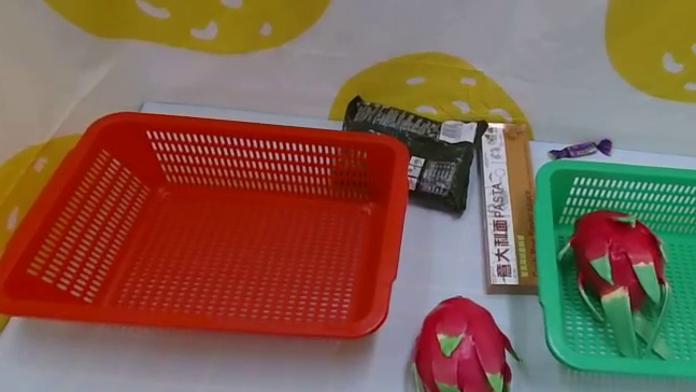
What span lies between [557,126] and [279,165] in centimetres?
38.6

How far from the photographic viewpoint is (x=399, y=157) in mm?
554

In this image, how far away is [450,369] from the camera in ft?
1.387

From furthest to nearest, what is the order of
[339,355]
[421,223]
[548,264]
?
[421,223] → [339,355] → [548,264]

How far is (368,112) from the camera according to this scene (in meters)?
0.698

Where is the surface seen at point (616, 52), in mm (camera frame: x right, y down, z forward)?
(317, -192, 561)

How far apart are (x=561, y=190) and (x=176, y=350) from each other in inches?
18.27

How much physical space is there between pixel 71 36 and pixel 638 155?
0.730 metres

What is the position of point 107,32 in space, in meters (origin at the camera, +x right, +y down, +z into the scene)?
(-0.286, -0.220, 0.709)

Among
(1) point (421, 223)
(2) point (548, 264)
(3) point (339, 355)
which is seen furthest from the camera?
(1) point (421, 223)

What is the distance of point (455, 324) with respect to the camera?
0.444m

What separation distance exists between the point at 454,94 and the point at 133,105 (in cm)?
45.4

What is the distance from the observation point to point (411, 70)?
675 mm

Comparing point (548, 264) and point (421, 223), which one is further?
point (421, 223)

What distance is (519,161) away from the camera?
64.2cm

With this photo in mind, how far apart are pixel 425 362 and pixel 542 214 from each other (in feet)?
0.686

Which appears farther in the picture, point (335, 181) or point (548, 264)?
point (335, 181)

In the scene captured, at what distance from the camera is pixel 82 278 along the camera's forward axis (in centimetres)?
57.2

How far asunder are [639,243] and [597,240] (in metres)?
0.043

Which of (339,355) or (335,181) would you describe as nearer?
(339,355)

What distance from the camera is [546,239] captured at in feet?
1.537

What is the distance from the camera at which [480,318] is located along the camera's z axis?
1.506 feet

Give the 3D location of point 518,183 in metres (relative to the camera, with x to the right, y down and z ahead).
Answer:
(0.217, -0.019, 0.616)
